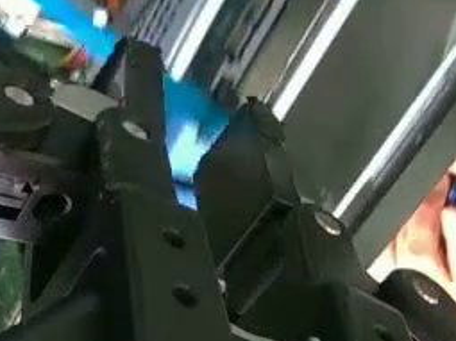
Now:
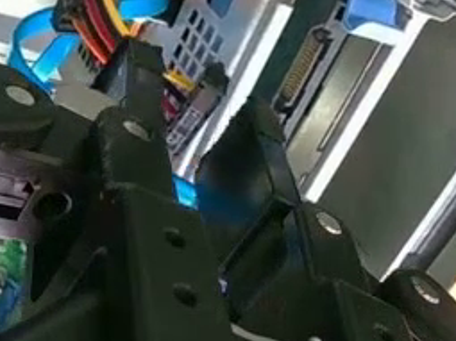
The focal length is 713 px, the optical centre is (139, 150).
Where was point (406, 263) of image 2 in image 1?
[363, 191]
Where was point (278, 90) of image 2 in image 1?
[246, 5]
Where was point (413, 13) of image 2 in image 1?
out of view
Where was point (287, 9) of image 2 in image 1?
out of view
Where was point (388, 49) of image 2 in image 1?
out of view
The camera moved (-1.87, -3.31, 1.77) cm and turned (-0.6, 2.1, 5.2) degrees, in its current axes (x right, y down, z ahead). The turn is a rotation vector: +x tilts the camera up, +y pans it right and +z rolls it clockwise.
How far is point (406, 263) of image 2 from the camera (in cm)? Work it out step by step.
In image 1: (363, 191)
Lens distortion: small
With the camera's turn undone = (363, 191) rotated by (0.6, -2.1, -5.2) degrees = (337, 164)
Shift in y = 164 - 263 = -99 px
Pixels from centre = 164 - 150 = 14 px
Depth = (focal length · move down - pixels from centre · move ahead) / shift = (713 · (-3.31) - 14 · 1.77) / (-99) = (-2360.03 - 24.78) / (-99) = -2384.81 / (-99) = 24.1 cm
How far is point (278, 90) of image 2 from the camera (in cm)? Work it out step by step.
In image 1: (246, 5)
Lens distortion: small
With the camera's turn undone = (246, 5) rotated by (0.6, -2.1, -5.2) degrees = (206, -10)
Shift in y = -10 - 90 = -100 px
Pixels from centre = -10 - 150 = -160 px
Depth = (focal length · move down - pixels from centre · move ahead) / shift = (713 · (-3.31) - (-160) · 1.77) / (-100) = (-2360.03 - (-283.2)) / (-100) = -2076.83 / (-100) = 20.8 cm
